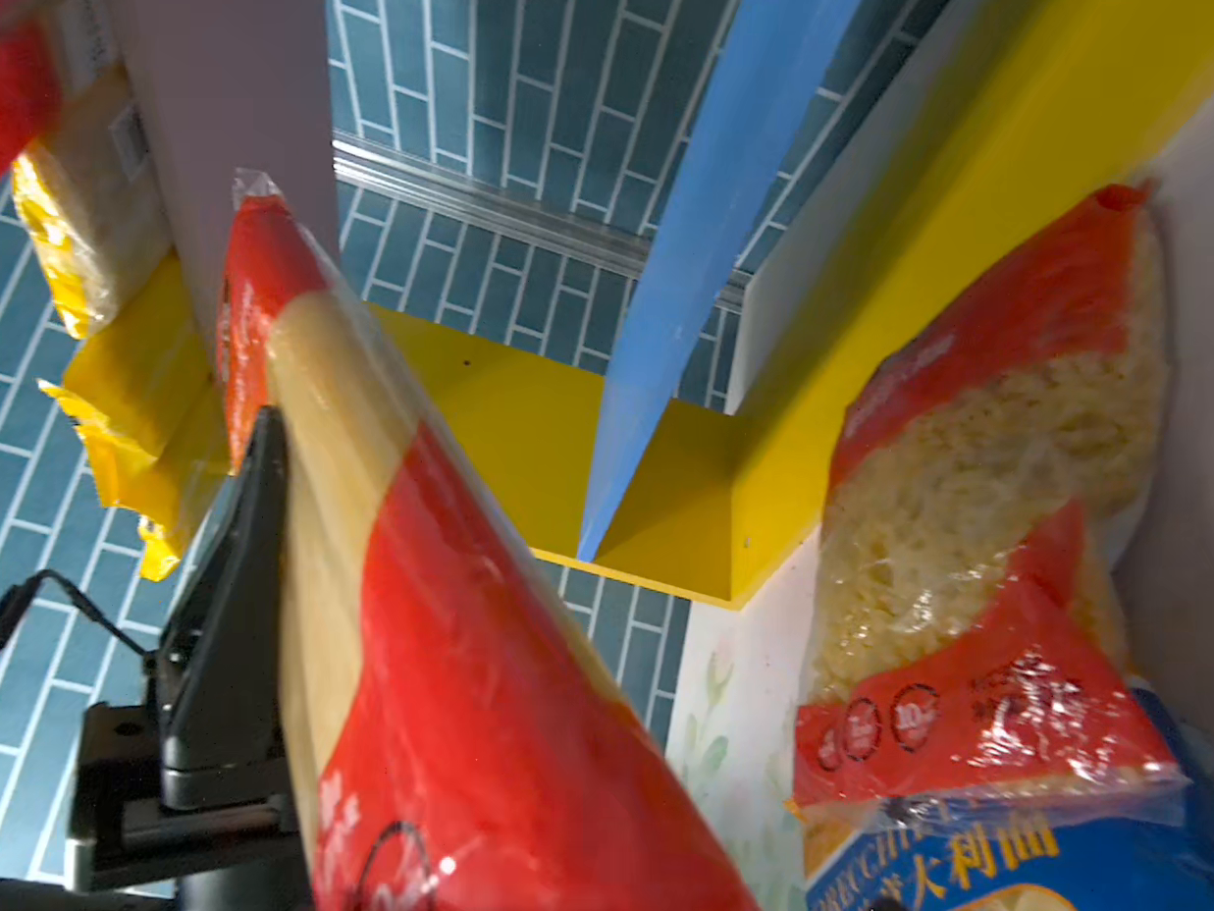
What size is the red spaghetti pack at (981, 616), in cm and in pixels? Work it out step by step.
Actual size: about 18.9 cm
Edges: (968, 287), (990, 812)
Size in the image = sqrt((990 - 968)^2 + (812 - 287)^2) = 525 px
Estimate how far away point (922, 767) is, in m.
0.22
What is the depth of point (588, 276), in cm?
79.7
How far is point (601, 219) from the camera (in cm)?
77.6
